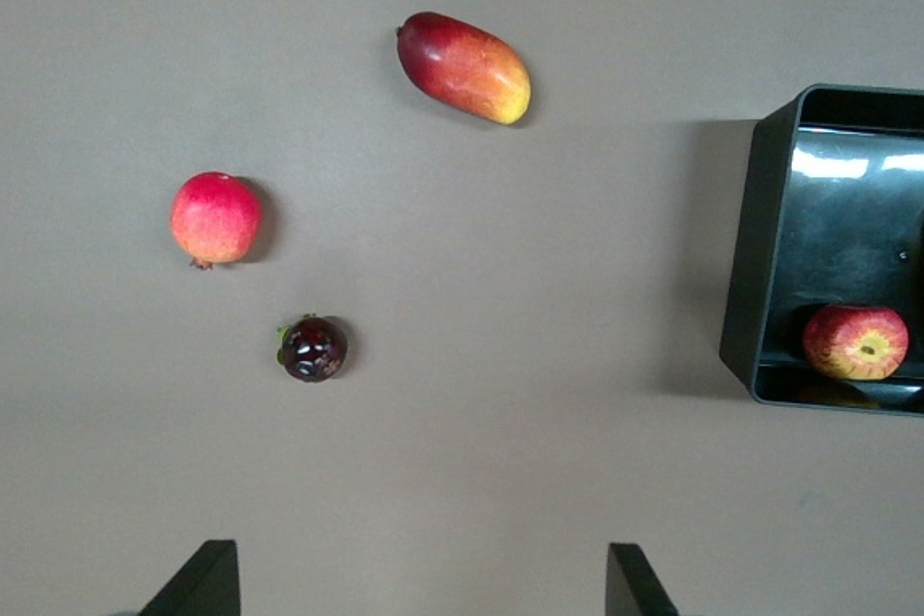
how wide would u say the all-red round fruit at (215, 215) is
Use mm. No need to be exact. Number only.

77

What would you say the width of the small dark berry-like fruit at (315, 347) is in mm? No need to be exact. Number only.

61

